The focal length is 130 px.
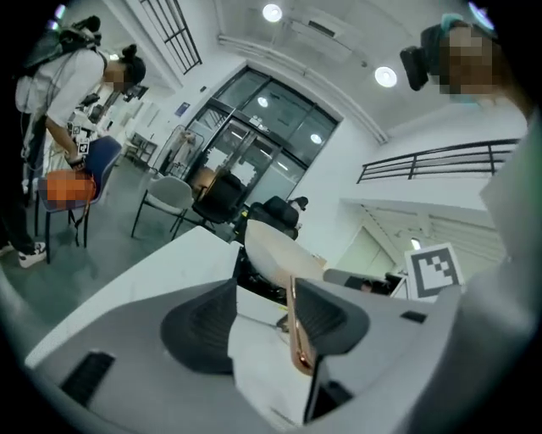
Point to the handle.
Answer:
(296,335)

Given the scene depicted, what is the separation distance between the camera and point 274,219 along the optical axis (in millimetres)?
1148

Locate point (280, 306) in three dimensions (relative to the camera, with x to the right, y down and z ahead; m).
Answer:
(0.032, 0.227, 0.285)

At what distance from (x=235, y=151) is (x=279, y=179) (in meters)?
1.370

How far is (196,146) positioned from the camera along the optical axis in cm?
271.3

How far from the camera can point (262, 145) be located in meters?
3.080

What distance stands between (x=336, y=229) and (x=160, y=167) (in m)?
5.072

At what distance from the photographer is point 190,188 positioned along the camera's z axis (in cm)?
104.7

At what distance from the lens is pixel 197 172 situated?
9.740 ft

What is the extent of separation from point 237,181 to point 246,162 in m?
1.224

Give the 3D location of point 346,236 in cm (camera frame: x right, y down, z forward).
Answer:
(225.1, 57.2, 329.5)

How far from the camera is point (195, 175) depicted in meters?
2.970

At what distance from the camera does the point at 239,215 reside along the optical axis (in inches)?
130.99

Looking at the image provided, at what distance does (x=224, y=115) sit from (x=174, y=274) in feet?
13.116

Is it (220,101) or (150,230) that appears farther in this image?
(220,101)

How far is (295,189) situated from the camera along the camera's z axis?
10.148 feet

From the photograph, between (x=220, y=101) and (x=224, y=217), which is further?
(x=220, y=101)
